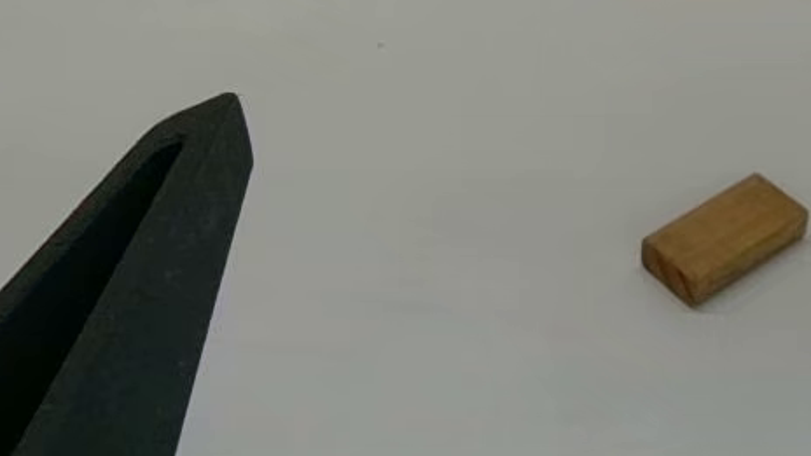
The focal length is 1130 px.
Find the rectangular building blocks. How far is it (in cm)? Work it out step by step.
Pixel: (722, 238)
Edges: (702, 203), (749, 275)
Span in the image = sqrt((749 - 702)^2 + (275 - 203)^2) = 86 px
Physical span ≈ 3.4 cm
Depth = focal length * physical span / span in the image = 1130 * 3.4 / 86 = 44.7 cm
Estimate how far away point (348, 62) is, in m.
0.550
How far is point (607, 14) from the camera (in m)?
0.579
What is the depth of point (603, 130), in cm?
50.8
